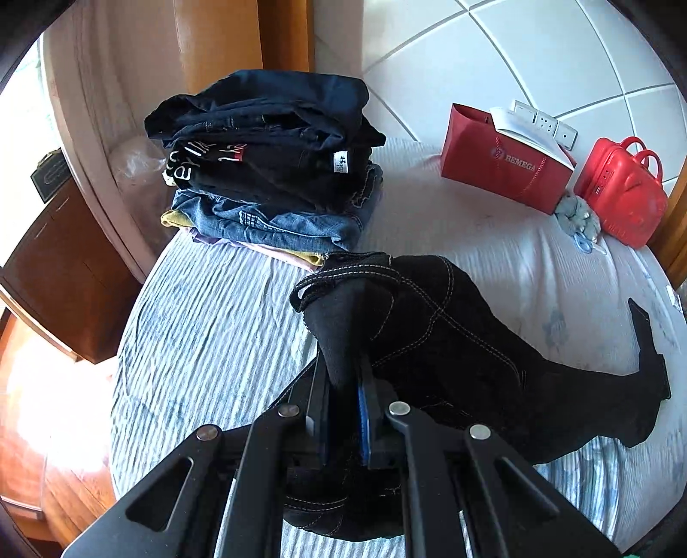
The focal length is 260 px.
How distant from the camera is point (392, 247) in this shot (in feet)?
1.180

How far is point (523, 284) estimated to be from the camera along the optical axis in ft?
1.060

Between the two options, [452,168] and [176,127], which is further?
[452,168]

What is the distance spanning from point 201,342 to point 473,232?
424mm

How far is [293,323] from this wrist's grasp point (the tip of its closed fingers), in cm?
17.1

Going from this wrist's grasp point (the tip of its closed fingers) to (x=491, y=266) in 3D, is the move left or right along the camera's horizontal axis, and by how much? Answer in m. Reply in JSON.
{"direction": "right", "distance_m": 0.222}

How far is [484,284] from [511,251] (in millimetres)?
106

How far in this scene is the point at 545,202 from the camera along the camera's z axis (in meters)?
0.418

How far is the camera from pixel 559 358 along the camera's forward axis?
0.252 metres

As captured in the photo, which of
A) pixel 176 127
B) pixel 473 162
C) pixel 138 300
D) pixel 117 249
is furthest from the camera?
pixel 117 249

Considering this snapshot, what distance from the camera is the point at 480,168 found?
1.400 feet

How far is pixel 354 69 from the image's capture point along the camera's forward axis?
0.599 meters

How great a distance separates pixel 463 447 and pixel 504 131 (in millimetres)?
485

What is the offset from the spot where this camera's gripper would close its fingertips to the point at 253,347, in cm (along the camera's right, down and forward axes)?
(-9.6, 2.6, 14.6)

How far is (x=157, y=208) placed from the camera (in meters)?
0.943

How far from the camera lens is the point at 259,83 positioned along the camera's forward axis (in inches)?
11.62

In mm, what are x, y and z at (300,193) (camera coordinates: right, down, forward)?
(-41, -102, 257)

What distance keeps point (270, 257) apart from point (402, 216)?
8.44 inches

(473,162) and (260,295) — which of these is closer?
(260,295)

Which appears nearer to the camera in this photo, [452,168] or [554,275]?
[554,275]

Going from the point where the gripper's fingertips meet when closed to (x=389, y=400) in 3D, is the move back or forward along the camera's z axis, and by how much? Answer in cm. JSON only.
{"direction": "back", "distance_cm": 4.9}

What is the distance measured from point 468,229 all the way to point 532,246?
132 mm

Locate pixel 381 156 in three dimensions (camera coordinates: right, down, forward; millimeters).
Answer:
(90, -299, 525)

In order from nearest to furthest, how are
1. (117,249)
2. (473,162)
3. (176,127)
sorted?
(176,127) < (473,162) < (117,249)

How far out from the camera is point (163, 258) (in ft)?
1.160

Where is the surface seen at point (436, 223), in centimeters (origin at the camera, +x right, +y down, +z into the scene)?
(15.3, -11.0, 39.3)

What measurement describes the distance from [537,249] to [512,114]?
0.989 feet
